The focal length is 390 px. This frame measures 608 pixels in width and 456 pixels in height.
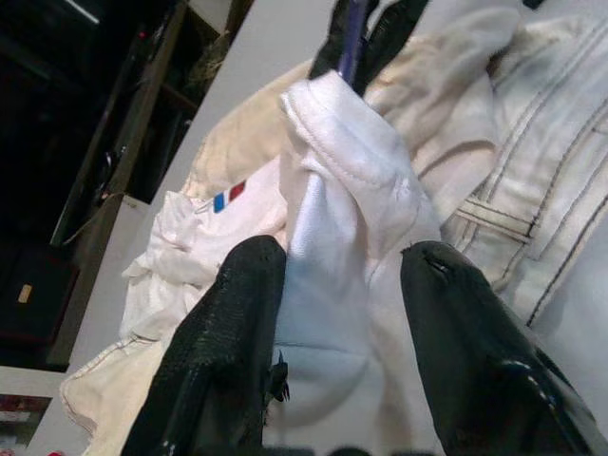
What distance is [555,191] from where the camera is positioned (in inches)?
8.00

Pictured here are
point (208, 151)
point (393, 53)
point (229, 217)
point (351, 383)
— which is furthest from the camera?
point (208, 151)

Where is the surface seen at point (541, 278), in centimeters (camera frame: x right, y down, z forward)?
(12.1, 2.7, 20.1)

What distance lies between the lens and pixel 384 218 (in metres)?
0.12

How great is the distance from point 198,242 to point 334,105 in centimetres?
33.4

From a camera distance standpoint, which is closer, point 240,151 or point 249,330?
point 249,330

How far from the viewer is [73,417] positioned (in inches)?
17.34

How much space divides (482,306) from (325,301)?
0.147ft

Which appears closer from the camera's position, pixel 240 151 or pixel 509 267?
pixel 509 267

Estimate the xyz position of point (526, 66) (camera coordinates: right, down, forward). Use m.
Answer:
(0.131, -0.097, 0.232)

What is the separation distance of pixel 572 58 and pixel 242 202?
0.30 metres

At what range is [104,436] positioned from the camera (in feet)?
1.24

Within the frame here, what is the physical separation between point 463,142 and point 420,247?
0.554 ft

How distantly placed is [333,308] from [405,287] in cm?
2.2

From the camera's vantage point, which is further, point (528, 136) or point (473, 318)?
point (528, 136)

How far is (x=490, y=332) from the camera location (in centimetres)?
6.3

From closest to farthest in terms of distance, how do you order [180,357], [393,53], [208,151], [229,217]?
[180,357] → [393,53] → [229,217] → [208,151]

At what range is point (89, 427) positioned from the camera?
42.3 cm

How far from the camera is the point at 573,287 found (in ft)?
0.65

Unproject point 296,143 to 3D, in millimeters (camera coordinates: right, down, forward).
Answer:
(-4, -27, 126)

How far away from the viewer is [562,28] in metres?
0.24

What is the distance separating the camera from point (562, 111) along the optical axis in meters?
0.20

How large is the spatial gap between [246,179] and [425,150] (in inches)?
9.68
